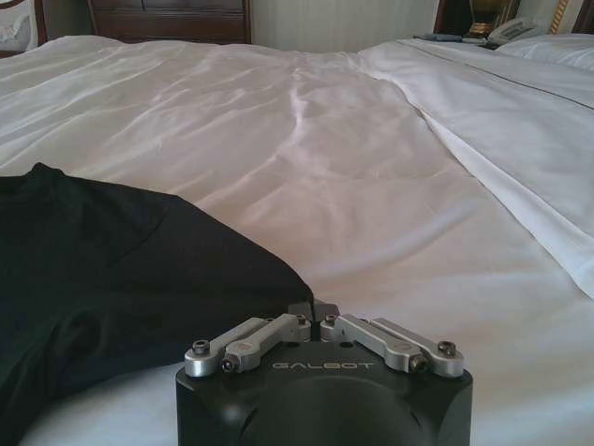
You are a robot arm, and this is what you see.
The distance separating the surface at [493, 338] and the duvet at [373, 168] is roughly 270 mm.
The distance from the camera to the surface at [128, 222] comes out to 348 mm.
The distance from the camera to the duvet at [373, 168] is 472 mm.
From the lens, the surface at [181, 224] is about 351 mm away.
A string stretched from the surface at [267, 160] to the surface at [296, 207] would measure 131 mm.
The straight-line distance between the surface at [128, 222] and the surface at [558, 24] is 2106 mm.
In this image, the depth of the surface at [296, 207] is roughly 392 mm.
